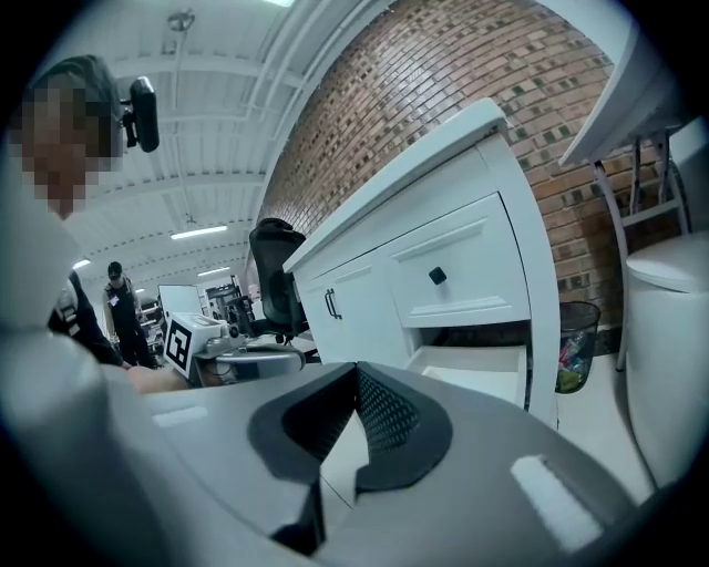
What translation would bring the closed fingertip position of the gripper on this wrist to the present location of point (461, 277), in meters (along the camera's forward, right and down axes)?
(0.178, 0.207, -0.061)

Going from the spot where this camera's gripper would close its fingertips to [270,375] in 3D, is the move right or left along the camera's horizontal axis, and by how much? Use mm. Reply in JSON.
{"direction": "left", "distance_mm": 92}

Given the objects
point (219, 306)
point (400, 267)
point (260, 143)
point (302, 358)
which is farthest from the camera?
point (219, 306)

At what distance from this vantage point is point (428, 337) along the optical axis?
0.465m

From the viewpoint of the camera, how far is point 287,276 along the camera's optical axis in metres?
1.076

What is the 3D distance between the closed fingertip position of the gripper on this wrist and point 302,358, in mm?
111

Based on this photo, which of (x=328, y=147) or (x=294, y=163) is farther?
(x=294, y=163)

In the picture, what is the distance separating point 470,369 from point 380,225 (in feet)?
1.364

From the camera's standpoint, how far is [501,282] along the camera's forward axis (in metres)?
0.229

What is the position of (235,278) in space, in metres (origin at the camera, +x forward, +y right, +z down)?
(4.303, -3.543, -0.088)

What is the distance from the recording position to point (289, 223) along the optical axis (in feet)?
6.306

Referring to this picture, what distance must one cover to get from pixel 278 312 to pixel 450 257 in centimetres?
99.3

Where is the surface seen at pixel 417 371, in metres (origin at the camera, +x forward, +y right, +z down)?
(0.377, 0.155, 0.228)

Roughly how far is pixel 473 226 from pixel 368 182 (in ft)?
0.779

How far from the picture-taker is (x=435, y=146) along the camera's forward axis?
216 millimetres

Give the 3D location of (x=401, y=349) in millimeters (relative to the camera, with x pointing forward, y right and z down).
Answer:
(447, 131, 194)

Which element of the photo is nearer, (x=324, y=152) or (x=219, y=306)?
(x=324, y=152)

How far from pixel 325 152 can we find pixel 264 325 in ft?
4.513

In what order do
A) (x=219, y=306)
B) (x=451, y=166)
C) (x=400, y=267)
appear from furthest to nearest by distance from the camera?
(x=219, y=306)
(x=400, y=267)
(x=451, y=166)

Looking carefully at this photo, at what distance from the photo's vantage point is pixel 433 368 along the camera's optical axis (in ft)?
1.297

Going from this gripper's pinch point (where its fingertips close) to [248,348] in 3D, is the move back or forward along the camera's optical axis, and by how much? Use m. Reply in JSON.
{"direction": "forward", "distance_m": 0.100}

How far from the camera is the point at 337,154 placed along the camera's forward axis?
1.043 metres

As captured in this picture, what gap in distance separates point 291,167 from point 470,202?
200.8cm

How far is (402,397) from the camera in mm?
62

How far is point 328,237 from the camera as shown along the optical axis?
1.754 feet

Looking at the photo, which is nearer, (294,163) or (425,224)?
(425,224)

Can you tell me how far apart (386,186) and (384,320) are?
34.6 cm
